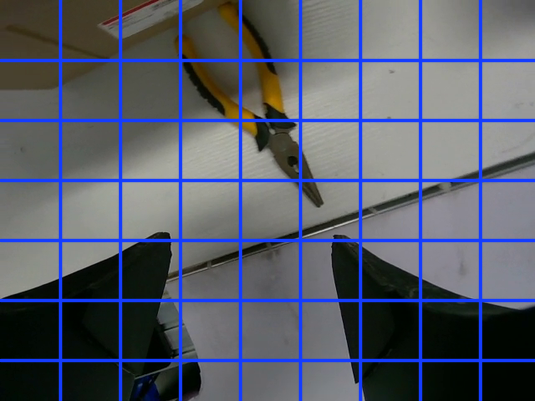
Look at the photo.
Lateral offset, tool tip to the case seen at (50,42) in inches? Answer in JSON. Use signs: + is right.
{"right_in": -3.6}
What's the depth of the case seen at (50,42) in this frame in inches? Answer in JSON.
{"answer_in": 5.8}
